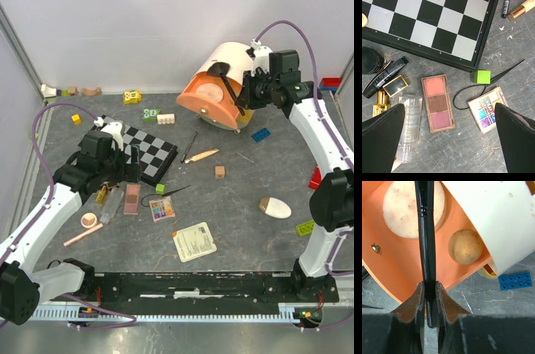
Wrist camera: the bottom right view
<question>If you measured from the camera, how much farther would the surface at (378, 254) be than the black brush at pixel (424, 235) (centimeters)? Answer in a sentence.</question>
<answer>The depth gap between the black brush at pixel (424, 235) and the farther surface at (378, 254) is 6.0 centimetres.</answer>
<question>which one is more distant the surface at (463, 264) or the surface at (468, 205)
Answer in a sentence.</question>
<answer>Between the surface at (468, 205) and the surface at (463, 264), the one that lies farther from the camera is the surface at (463, 264).</answer>
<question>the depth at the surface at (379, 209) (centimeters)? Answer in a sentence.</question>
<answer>The camera sees the surface at (379, 209) at a depth of 22.2 centimetres.</answer>
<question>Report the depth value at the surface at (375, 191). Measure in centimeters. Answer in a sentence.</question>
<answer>From the viewpoint of this photo, the surface at (375, 191) is 22.5 centimetres away.</answer>
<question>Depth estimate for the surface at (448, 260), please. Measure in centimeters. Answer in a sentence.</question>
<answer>In this image, the depth of the surface at (448, 260) is roughly 19.8 centimetres.</answer>
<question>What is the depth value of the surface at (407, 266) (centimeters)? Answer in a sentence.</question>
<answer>The estimated depth of the surface at (407, 266) from the camera is 21.1 centimetres.</answer>
